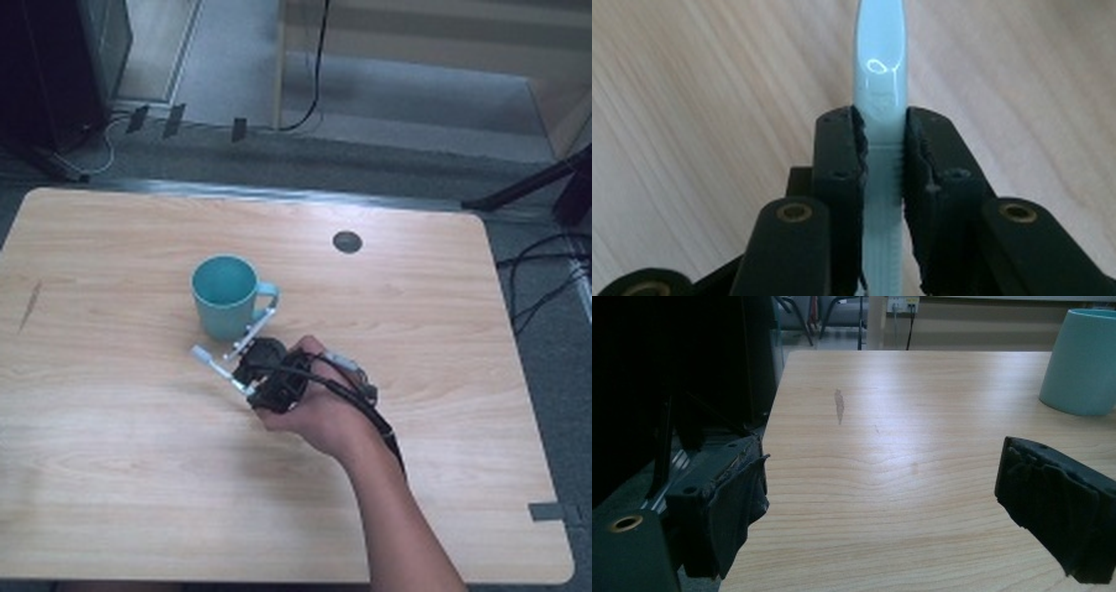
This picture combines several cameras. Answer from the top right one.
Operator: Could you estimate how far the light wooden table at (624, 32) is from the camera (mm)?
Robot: The depth is 136mm.
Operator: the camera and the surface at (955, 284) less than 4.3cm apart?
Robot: No
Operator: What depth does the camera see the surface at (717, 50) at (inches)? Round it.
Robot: Maybe 5in.
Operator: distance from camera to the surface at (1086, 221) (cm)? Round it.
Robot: 15cm from the camera.
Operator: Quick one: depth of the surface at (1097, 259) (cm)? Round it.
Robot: Estimated at 15cm.
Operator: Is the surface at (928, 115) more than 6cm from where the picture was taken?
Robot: Yes
